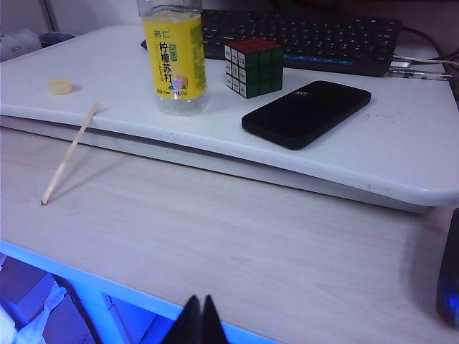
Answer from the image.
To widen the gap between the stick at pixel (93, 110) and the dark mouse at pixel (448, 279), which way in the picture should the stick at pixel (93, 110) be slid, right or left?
left
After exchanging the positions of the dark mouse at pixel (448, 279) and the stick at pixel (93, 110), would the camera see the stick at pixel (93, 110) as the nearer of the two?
yes
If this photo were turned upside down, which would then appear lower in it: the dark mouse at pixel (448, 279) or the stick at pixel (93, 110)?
the stick
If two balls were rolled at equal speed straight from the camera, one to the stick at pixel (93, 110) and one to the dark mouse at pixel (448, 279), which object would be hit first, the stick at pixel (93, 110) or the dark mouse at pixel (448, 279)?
the dark mouse
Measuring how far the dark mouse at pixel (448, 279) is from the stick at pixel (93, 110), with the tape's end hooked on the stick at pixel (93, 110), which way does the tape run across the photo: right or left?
right
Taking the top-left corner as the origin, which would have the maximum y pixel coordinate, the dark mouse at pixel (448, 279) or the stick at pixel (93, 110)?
the dark mouse
